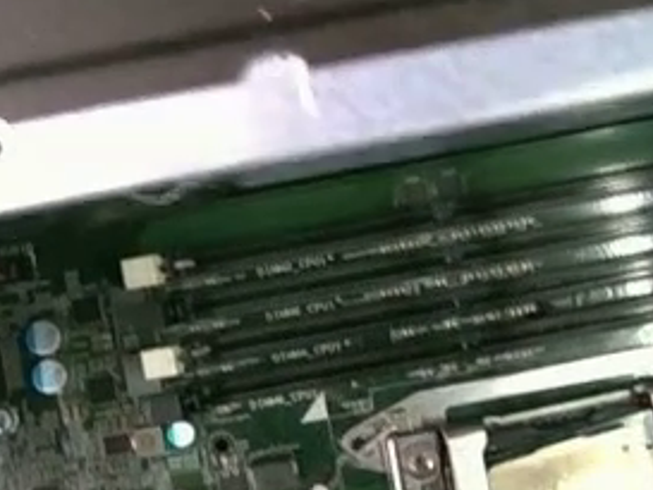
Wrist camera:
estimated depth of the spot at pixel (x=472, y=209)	0.224 metres
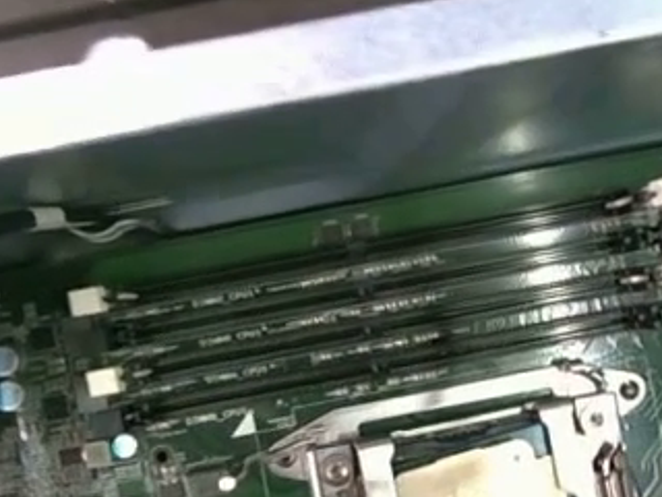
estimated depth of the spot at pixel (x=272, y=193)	0.204 metres
